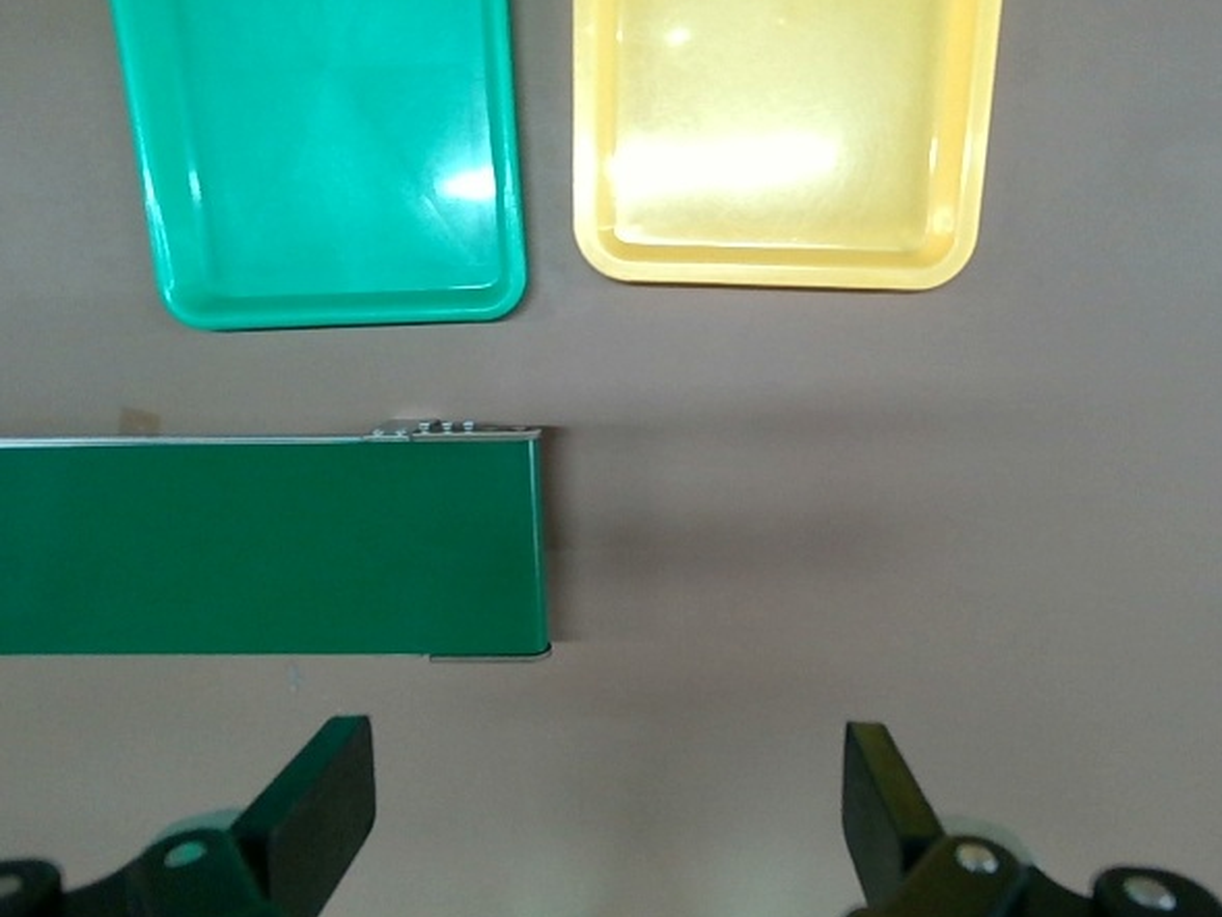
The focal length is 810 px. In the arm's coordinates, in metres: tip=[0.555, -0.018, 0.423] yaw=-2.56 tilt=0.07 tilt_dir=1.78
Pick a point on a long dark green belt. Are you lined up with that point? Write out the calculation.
Long dark green belt: pixel (272, 542)
Going straight down, the gripper lands at: (663, 425)
Error right in the picture ≈ -0.259 m
Error up in the picture ≈ -0.064 m
Picture right, in the arm's axes = (cos(yaw), sin(yaw)) = (cos(-2.56), sin(-2.56)) = (-0.836, -0.549)
Picture up, in the arm's axes = (-sin(yaw), cos(yaw)) = (0.549, -0.836)
Move = error right × picture right + error up × picture up = -0.259 × (-0.836, -0.549) + (-0.064) × (0.549, -0.836) = (0.181, 0.196) m
Target = tip + move = (0.555, -0.018) + (0.181, 0.196) = (0.736, 0.178) m
Length of the move = √(0.181² + 0.196²) = 0.267 m
Lined up (within 0.02 m)? 0.267 ≥ 0.02, so no
